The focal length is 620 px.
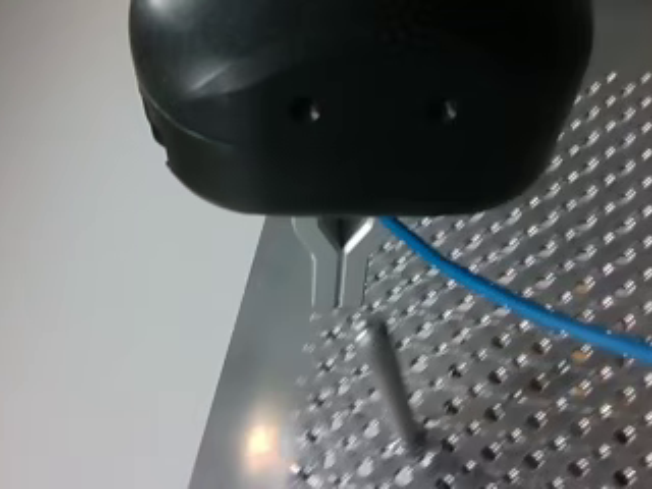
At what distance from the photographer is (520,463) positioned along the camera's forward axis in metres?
0.306

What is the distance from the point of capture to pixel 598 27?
43.1cm

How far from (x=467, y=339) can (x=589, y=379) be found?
62 mm

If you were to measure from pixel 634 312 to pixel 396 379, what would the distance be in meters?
0.175

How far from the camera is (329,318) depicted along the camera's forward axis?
362 millimetres

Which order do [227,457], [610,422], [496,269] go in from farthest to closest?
1. [496,269]
2. [227,457]
3. [610,422]

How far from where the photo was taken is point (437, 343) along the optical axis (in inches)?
13.52

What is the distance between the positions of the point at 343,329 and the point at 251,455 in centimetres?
8.7

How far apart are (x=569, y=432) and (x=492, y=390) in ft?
0.133

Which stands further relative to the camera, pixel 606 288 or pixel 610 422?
pixel 606 288

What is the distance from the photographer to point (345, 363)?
0.347 metres

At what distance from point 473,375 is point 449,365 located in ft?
0.044

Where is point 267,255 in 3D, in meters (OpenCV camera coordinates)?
(-0.037, 0.007, 0.391)

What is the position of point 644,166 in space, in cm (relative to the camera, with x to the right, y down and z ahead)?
(18.5, -4.5, 37.4)

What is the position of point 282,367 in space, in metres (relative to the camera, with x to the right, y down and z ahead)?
(-0.025, 0.071, 0.352)

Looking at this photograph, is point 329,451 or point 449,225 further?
point 449,225

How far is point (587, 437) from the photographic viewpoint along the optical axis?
0.307m

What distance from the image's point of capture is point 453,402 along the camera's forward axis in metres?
0.327

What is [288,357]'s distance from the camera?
13.96 inches

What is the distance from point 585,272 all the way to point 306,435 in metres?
0.177

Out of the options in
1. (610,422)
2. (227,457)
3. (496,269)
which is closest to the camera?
(610,422)

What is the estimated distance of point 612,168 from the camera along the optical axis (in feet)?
1.238
